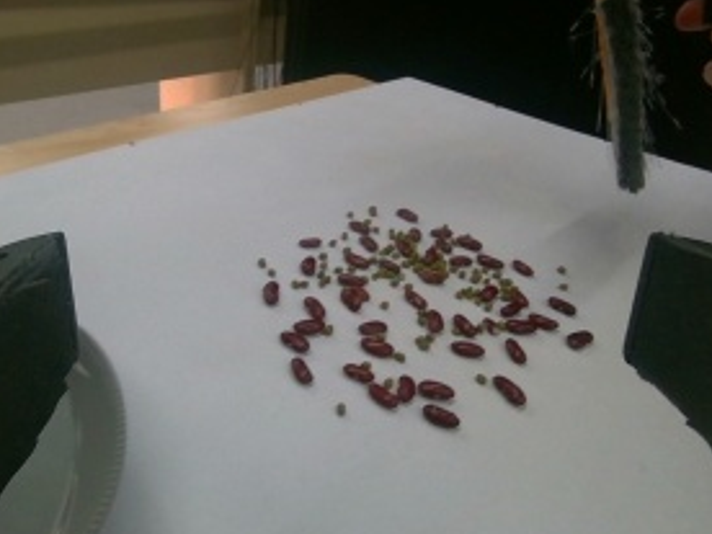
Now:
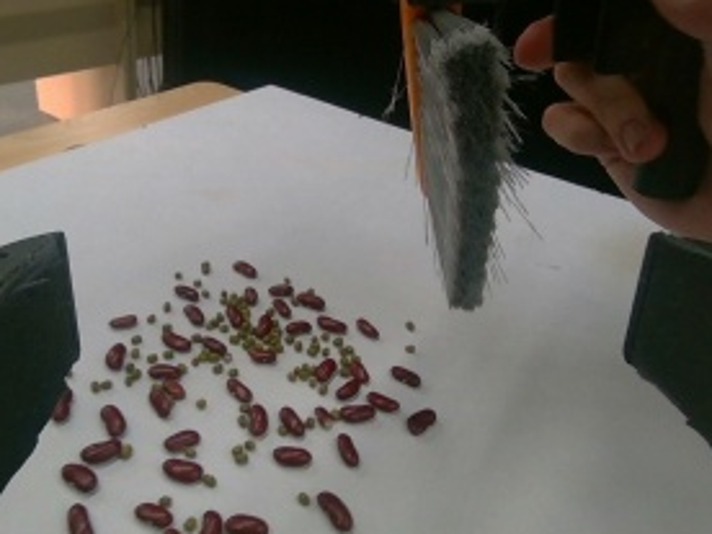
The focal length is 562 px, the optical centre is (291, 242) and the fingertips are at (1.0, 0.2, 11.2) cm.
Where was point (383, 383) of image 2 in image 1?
[540, 309]
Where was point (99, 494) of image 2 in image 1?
[311, 355]
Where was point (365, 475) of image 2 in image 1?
[531, 371]
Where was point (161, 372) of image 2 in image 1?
[348, 279]
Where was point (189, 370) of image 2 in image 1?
[370, 281]
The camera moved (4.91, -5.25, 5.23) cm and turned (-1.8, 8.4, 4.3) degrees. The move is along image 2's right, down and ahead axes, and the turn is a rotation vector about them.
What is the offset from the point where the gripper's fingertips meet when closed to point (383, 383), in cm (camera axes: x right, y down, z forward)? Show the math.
Match in image 1: (540, 309)
Lens distortion: small
Corrected for the turn = (540, 309) rotated by (1.8, -8.4, -4.3) degrees = (450, 273)
Shift in y = 273 − 383 = -110 px
Pixels from centre = 273 − 242 = 31 px
Depth = (focal length × move down − pixels from centre × move ahead) ÷ shift = (562 × (-5.25) − 31 × 5.23) ÷ (-110) = (-2950.5 − 162.13) ÷ (-110) = -3112.63 ÷ (-110) = 28.3 cm
Right of the camera = (x − centre x) × depth ÷ focal length = (383 − 291) × 28.3 ÷ 562 = 4.6 cm
Down from the camera = (y − centre y) × depth ÷ focal length = (383 − 242) × 28.3 ÷ 562 = 7.1 cm
From the fingertips = (right, down, depth) − fingertips = (4.6, 7.1, 28.3) − (1.0, 0.2, 11.2) = (3.6, 6.9, 17.1) cm
If I closed now, would that point be between the fingertips? no
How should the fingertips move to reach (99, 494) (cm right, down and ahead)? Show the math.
Match in image 1: (311, 355)
Lens distortion: small
Corrected for the turn = (311, 355) rotated by (1.8, -8.4, -4.3) degrees = (236, 338)
Shift in y = 338 − 494 = -156 px
Pixels from centre = 338 − 242 = 96 px
Depth = (focal length × move down − pixels from centre × move ahead) ÷ shift = (562 × (-5.25) − 96 × 5.23) ÷ (-156) = (-2950.5 − 502.08) ÷ (-156) = -3452.58 ÷ (-156) = 22.1 cm
Right of the camera = (x − centre x) × depth ÷ focal length = (99 − 291) × 22.1 ÷ 562 = -7.6 cm
Down from the camera = (y − centre y) × depth ÷ focal length = (494 − 242) × 22.1 ÷ 562 = 9.9 cm
From the fingertips = (right, down, depth) − fingertips = (-7.6, 9.9, 22.1) − (1.0, 0.2, 11.2) = (-8.6, 9.7, 10.9) cm
If I closed now, would that point be between the fingertips? no
